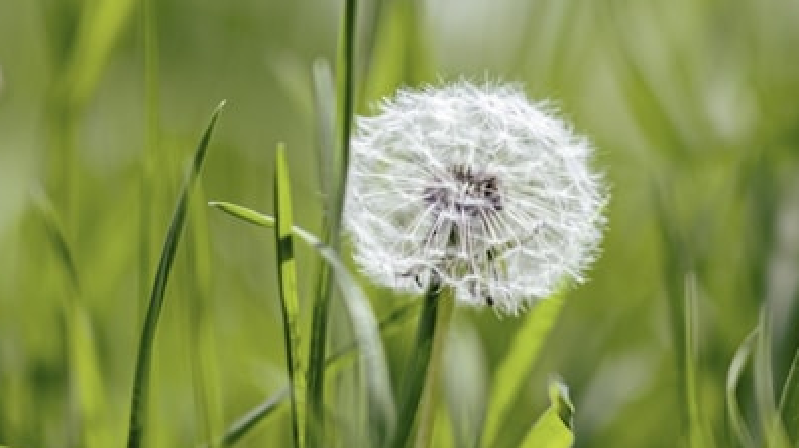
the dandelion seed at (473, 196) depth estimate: 43.9 centimetres.
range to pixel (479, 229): 44.0 centimetres.
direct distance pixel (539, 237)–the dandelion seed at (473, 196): 1.8 centimetres.
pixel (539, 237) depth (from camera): 45.1 centimetres.
